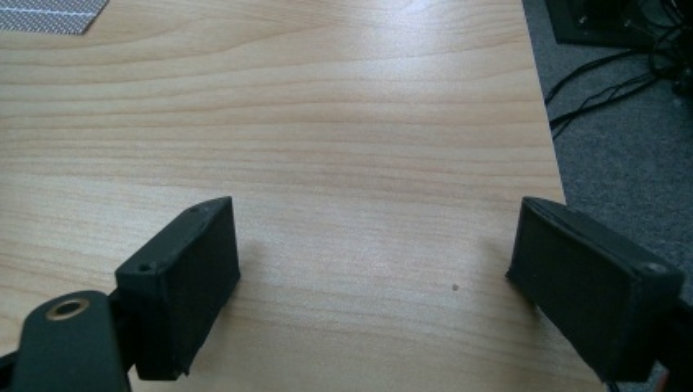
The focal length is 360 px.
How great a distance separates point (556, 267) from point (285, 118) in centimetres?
9.7

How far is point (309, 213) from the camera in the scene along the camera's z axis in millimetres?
112

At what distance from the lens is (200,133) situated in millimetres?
127

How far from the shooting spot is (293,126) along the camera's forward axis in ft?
0.420

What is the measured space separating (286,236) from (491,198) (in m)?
0.066

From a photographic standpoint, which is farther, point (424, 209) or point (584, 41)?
point (584, 41)

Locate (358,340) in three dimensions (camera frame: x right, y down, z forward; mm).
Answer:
(3, 38, 94)

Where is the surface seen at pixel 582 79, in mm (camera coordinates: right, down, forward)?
(748, -368, 1113)

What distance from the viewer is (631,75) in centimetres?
112.1

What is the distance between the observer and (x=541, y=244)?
0.077m

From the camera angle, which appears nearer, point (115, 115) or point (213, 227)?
point (213, 227)

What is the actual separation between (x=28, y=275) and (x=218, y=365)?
2.49 inches

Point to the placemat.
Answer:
(49, 15)

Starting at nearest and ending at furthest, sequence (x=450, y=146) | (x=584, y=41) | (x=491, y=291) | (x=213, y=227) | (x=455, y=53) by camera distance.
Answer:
(x=213, y=227) → (x=491, y=291) → (x=450, y=146) → (x=455, y=53) → (x=584, y=41)

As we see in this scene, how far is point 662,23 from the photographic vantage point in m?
1.198

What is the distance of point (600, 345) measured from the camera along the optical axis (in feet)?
0.208

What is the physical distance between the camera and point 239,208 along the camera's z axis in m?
0.112

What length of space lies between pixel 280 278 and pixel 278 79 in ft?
0.260
